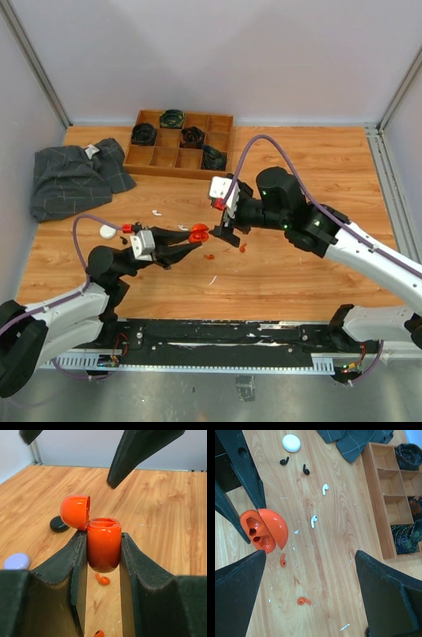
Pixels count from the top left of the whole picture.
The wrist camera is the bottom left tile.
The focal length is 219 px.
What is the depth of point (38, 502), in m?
0.633
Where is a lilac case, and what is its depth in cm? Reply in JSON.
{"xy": [17, 561], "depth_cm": 41.3}
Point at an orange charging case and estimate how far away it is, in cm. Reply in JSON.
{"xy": [104, 542], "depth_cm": 11.8}
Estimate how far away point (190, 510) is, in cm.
51.5
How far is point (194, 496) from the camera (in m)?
0.568
